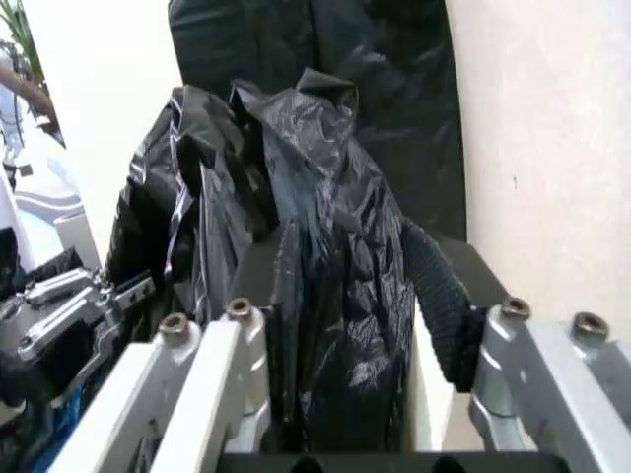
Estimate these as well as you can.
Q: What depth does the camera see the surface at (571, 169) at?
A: about 338 mm
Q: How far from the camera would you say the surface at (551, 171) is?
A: about 345 mm
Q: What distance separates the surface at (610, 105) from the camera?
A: about 314 mm
